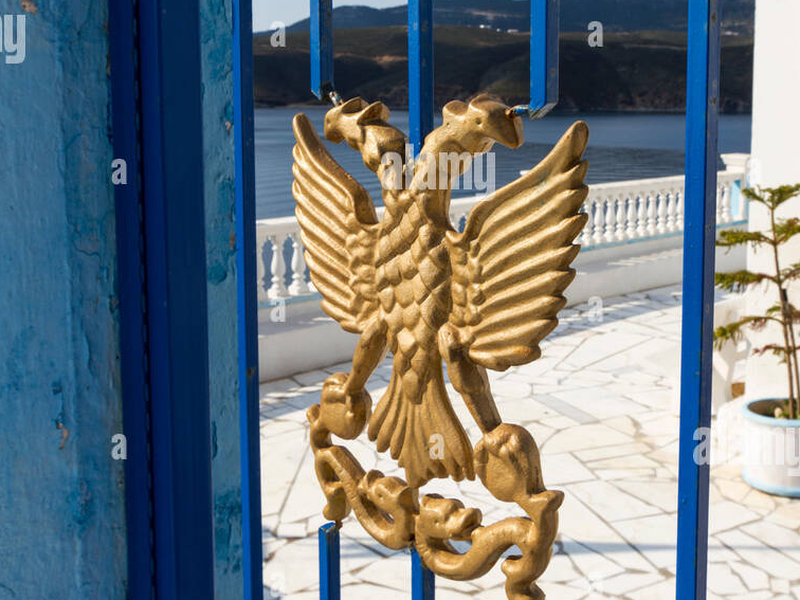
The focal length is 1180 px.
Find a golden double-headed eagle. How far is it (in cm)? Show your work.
Position in the image: (438, 328)
Edges: (447, 108), (455, 576)
Span in pixels = sqrt((455 - 447)**2 + (576 - 108)**2) = 468 px
True span ~ 35.6 cm
Depth = focal length * true span / span in pixels = 1180 * 35.6 / 468 = 89.8 cm
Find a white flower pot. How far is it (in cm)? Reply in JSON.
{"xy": [787, 451], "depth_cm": 373.0}
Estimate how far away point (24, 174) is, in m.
1.13
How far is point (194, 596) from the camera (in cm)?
120.3
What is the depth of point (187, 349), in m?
1.18
